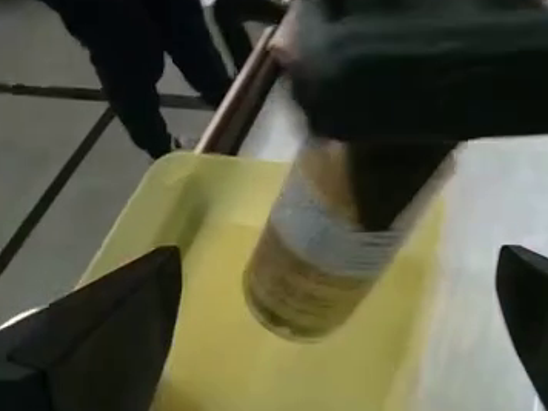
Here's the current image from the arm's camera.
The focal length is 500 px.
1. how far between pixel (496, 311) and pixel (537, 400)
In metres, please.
approximately 0.049 metres
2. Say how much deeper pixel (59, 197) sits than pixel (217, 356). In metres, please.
approximately 1.496 metres
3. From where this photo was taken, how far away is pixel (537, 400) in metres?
approximately 0.241 metres
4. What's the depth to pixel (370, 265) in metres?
approximately 0.200 metres
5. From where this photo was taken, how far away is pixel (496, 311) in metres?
approximately 0.271 metres
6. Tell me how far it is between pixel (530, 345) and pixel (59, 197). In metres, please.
approximately 1.894 metres
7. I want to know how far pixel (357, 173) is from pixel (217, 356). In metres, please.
approximately 0.190 metres
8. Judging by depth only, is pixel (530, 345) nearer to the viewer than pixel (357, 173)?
yes
